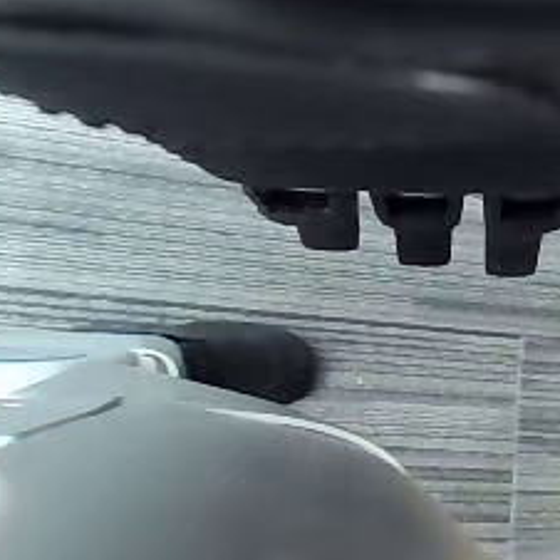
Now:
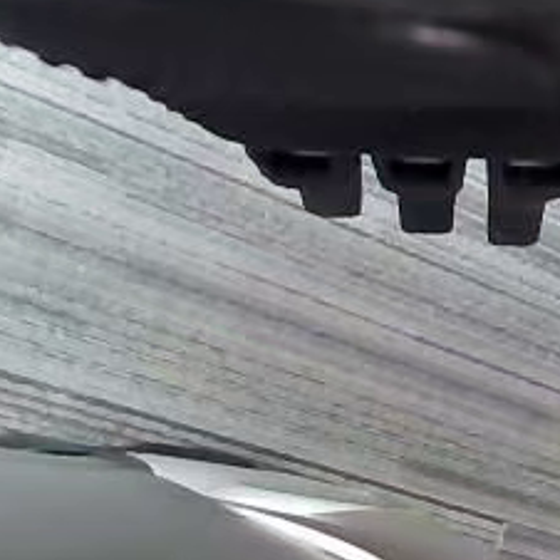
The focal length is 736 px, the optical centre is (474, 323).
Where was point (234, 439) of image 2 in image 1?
[260, 311]
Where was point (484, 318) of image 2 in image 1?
hidden
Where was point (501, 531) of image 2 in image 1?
[523, 343]
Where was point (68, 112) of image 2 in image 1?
hidden
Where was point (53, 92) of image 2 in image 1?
hidden
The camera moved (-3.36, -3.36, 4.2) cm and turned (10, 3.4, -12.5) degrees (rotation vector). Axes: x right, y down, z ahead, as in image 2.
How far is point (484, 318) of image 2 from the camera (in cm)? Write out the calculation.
In image 1: hidden, so can't triangulate
Estimated depth ~ 59.7 cm
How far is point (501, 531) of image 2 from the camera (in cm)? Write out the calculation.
In image 1: (523, 343)
Lens distortion: small
Without the rotation = (523, 343) rotated by (-10, -3.4, 12.5) degrees = (460, 478)
Disparity in y = 478 - 531 = -53 px
Pixels from centre = 478 - 323 = 155 px
Depth = (focal length * move down - pixels from centre * move ahead) / disparity = (736 * (-3.36) - 155 * 4.2) / (-53) = (-2472.96 - 651) / (-53) = -3123.96 / (-53) = 58.9 cm
